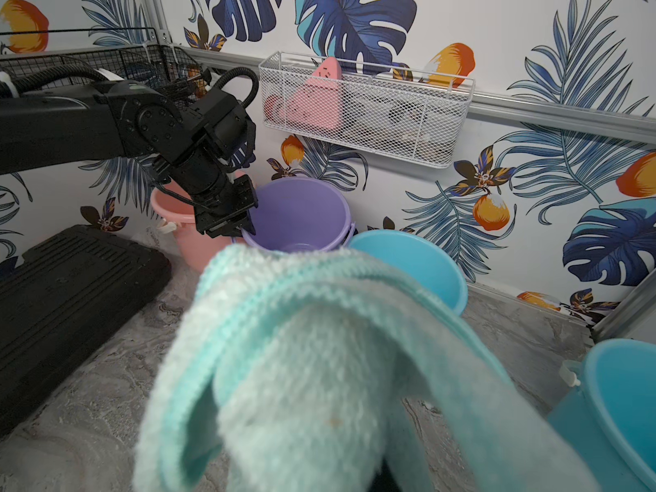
- Let me know the depth of the point at (148, 23). Answer in meters. Roughly is fine. Tell me briefly.
- Estimated at 0.71 metres.
- Say the depth of the point at (192, 53). Answer in meters. Roughly is fine. Tell me briefly.
- Somewhere near 0.71 metres.
- Is the point at (541, 246) or the point at (175, 266) the nearer one? Tell me briefly.
- I'd say the point at (541, 246).
